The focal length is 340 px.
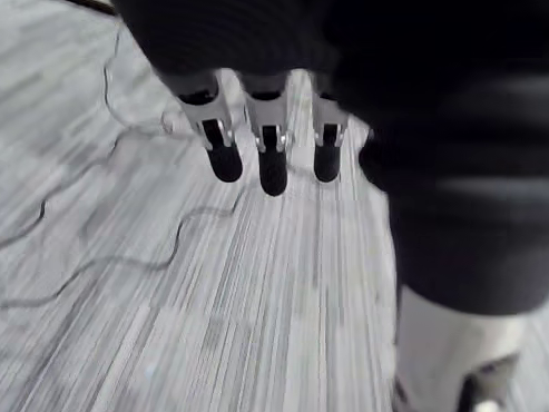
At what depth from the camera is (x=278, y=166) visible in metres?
0.18

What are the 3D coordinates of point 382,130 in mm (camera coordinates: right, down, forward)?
(21, -15, 65)

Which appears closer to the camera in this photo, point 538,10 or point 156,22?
point 538,10

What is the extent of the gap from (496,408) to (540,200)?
72 millimetres

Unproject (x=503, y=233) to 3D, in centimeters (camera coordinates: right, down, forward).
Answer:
(4.2, 0.5, 5.9)

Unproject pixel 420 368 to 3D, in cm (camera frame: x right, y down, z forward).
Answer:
(4.1, 4.5, 8.9)

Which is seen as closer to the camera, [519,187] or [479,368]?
[519,187]

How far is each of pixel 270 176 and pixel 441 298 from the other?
4.90 inches

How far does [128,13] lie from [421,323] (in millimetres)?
100

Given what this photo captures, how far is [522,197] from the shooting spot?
0.185ft

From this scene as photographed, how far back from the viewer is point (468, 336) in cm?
7.0

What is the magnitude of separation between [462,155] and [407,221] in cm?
1.9

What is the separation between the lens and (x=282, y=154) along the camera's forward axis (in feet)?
0.57

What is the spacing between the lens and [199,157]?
0.98 m

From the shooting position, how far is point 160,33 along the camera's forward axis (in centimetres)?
8.4

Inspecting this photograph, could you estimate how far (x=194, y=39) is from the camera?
0.08m

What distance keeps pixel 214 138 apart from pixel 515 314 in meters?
0.14

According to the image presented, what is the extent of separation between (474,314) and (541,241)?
0.066 feet

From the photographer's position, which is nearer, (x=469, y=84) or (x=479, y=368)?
(x=469, y=84)

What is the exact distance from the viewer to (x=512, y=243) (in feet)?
0.19

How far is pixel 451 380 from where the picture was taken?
0.277 ft
